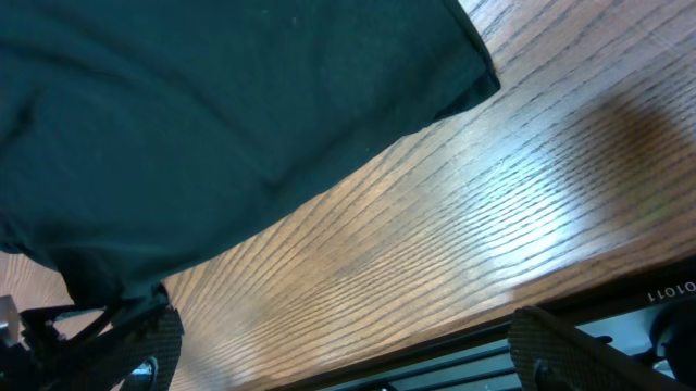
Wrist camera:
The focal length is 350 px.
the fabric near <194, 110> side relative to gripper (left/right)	Left.
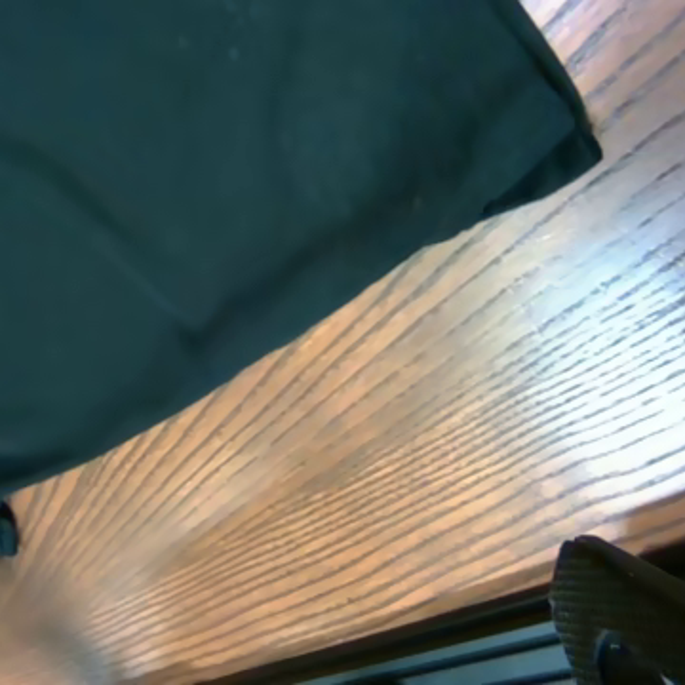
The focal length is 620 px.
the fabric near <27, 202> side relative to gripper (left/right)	Left.
